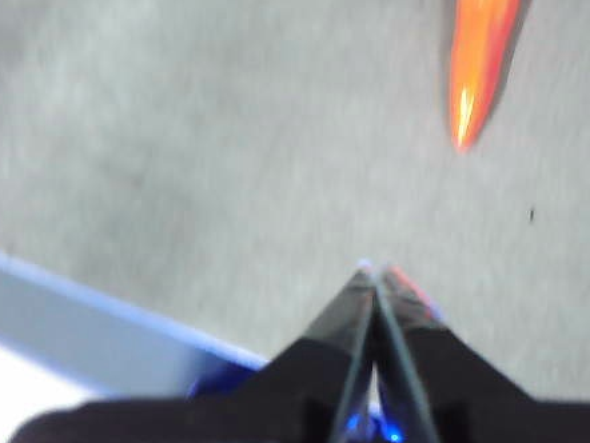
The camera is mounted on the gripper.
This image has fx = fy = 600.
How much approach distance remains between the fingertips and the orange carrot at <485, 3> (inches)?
9.7 inches
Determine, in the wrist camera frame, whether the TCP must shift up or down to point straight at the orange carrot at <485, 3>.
up
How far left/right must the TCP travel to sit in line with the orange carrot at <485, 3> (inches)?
2.5 inches right
